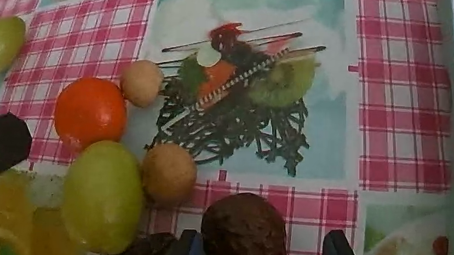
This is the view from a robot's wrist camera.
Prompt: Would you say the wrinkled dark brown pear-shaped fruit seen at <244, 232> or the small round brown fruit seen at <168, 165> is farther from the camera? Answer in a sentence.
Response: Of the two, the wrinkled dark brown pear-shaped fruit seen at <244, 232> and the small round brown fruit seen at <168, 165>, the farther is the small round brown fruit.

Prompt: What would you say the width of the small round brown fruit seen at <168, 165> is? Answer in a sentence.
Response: The real width of the small round brown fruit seen at <168, 165> is roughly 2.4 cm.

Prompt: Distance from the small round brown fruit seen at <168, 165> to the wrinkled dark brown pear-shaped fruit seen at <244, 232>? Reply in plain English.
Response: Straight-line distance, the wrinkled dark brown pear-shaped fruit seen at <244, 232> to the small round brown fruit seen at <168, 165>: 4.5 cm.

